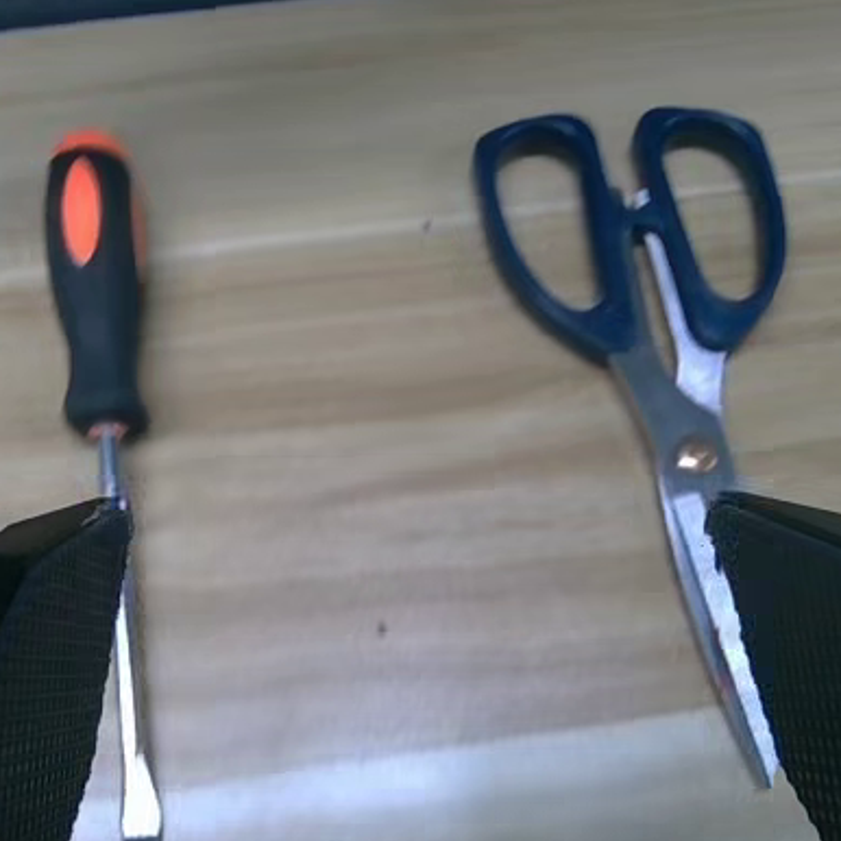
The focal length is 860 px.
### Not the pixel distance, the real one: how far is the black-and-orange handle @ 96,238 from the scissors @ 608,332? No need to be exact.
134 mm.

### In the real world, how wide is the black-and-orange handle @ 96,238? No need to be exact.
22 mm.

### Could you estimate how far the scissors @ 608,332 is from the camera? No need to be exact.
223 mm.

